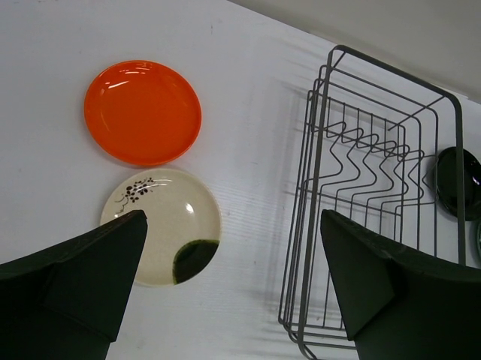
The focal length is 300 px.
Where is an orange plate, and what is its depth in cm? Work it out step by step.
Position in the image: (143, 108)
Edge pixels: (84, 113), (201, 113)
Size in the image = 201 - 84 = 117 px
Real size ≈ 15.3 cm
Distance from the camera = focal length · real size / size in the image = 300 · 15.3 / 117 = 39.2 cm
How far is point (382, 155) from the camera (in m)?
0.540
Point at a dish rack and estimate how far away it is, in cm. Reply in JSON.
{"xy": [378, 124], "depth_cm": 55.0}
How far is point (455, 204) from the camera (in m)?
0.556
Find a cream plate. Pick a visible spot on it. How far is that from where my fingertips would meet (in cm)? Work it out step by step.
Where the fingertips would meet: at (230, 216), depth ≈ 14.9 cm
Cream plate: at (179, 205), depth ≈ 39.9 cm
Forward = object depth - fingertip depth = 39.9 - 14.9 = 25.0 cm
Right of the fingertips ≈ -8.0 cm
Down from the fingertips ≈ 1.3 cm
Distance = √(forward² + right² + down²) = √(25.0² + (-8.0)² + 1.3²) = 26.3 cm
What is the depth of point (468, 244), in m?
0.570
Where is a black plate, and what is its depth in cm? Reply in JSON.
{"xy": [446, 189], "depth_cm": 55.9}
